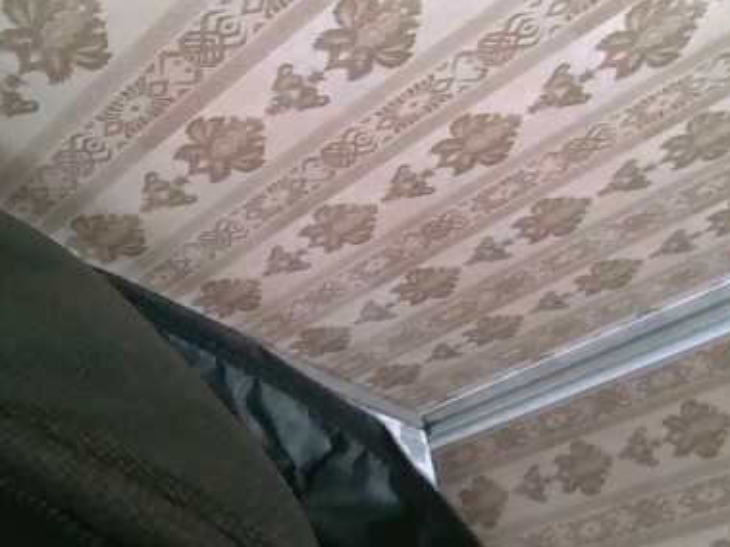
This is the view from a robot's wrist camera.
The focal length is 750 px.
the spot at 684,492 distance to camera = 826 mm.
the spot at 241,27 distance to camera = 473 mm.
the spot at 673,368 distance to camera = 886 mm.
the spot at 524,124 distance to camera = 592 mm.
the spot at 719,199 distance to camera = 721 mm.
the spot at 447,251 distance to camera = 715 mm.
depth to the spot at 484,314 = 827 mm.
